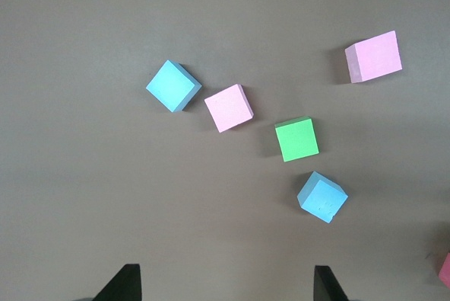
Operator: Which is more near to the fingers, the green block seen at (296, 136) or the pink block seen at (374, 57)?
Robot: the green block
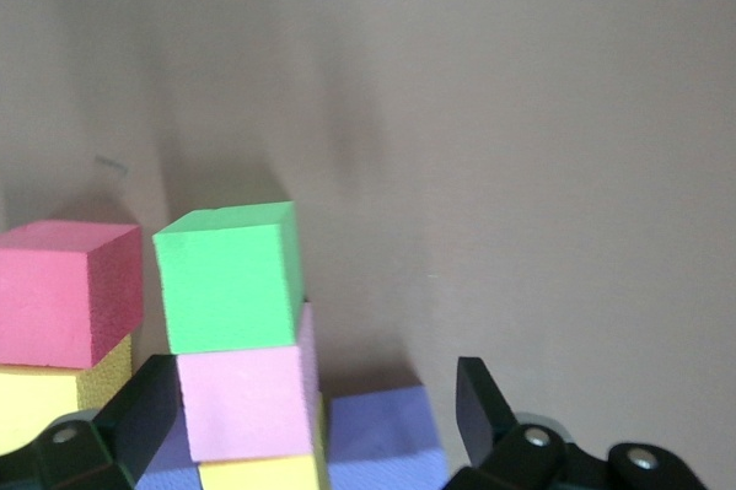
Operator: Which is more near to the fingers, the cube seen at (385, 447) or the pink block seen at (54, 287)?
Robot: the cube
